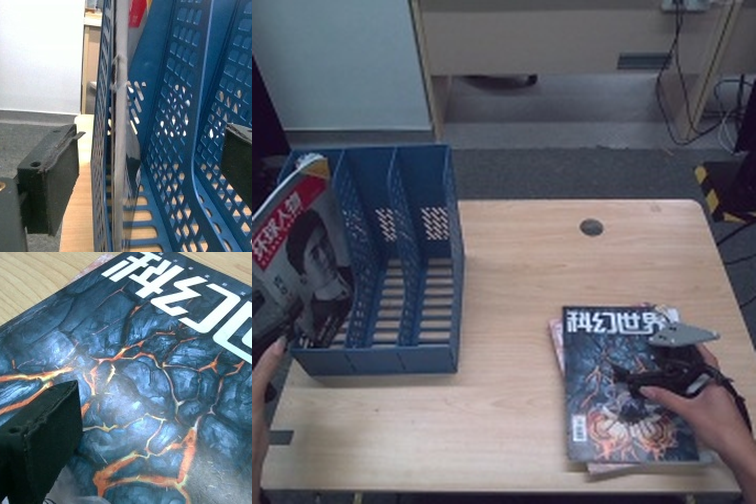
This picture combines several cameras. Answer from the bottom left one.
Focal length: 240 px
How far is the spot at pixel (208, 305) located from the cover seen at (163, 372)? 0.055 metres
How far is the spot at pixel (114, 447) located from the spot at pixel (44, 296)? 0.151 metres
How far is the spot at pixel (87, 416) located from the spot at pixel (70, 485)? 0.029 metres
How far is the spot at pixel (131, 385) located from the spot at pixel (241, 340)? 0.064 metres
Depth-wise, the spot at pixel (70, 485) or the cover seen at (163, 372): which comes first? the spot at pixel (70, 485)
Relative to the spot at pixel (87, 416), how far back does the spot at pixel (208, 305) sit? 0.028 metres
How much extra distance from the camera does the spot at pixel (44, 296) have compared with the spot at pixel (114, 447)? 0.101 metres
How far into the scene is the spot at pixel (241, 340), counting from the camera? 0.122 metres
